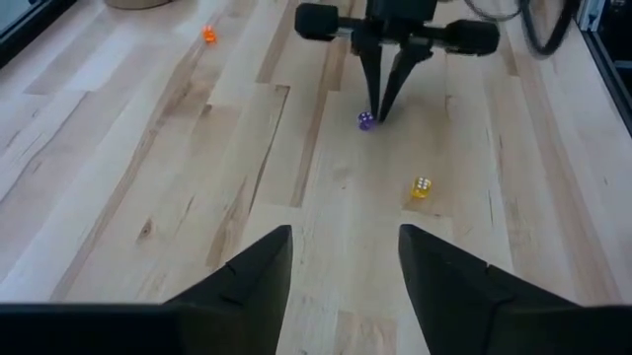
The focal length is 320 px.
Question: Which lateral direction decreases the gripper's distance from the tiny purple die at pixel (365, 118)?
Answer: Right

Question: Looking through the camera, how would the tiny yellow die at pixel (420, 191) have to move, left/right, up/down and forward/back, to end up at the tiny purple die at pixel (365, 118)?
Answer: Left: 4.1 cm, up: 7.4 cm and forward: 4.8 cm

